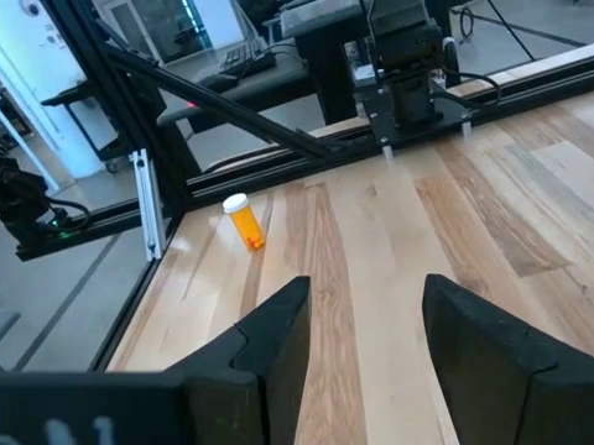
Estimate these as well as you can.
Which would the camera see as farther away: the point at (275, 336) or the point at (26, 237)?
the point at (26, 237)
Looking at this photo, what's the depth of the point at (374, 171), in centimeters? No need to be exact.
52 centimeters
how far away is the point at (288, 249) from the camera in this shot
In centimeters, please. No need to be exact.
44 centimeters
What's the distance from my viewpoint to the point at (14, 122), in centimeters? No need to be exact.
401 centimeters
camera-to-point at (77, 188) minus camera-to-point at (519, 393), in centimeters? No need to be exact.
401 centimeters
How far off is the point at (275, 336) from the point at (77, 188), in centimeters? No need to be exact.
455 centimeters
